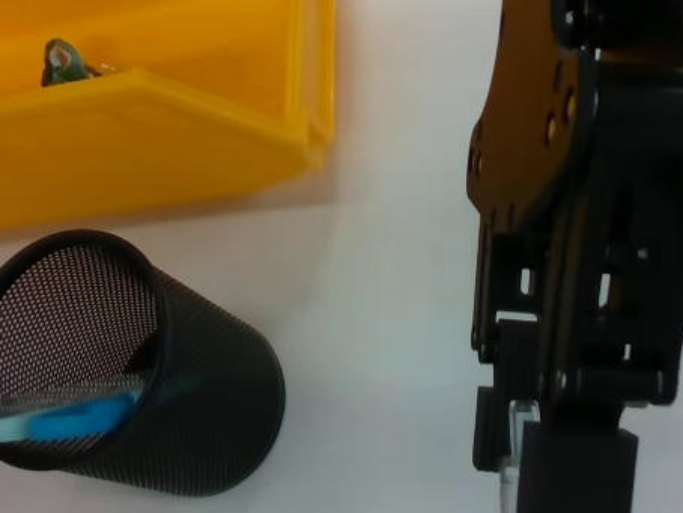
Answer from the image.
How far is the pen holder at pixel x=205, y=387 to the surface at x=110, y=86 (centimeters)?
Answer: Approx. 10.8 centimeters.
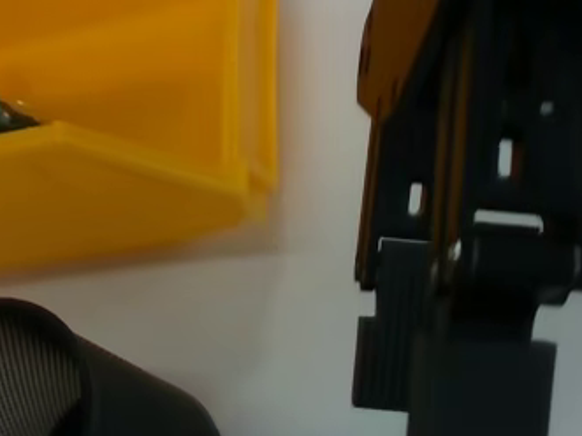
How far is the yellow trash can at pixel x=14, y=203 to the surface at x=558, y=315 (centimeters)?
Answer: Approx. 19.3 centimeters.
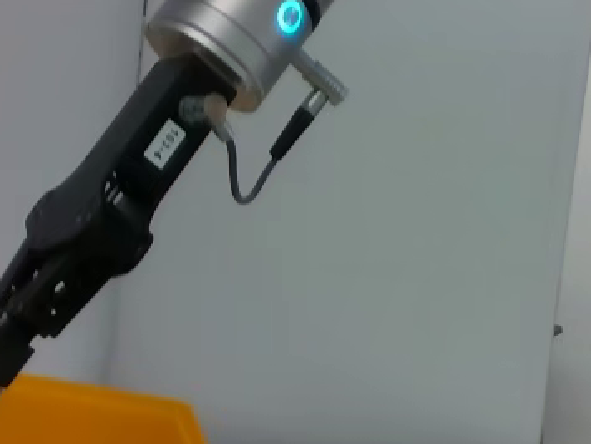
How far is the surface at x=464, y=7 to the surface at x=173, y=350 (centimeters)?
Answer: Approx. 40.1 centimeters.
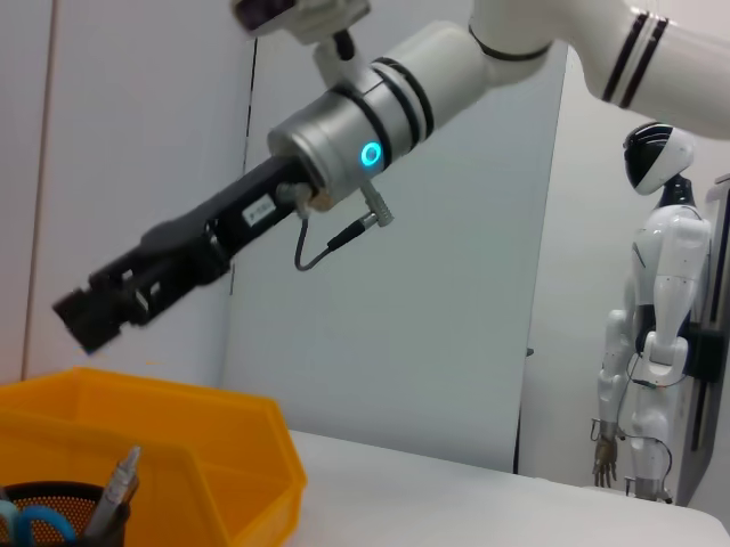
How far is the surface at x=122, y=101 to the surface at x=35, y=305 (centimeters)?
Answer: Approx. 20.4 centimeters.
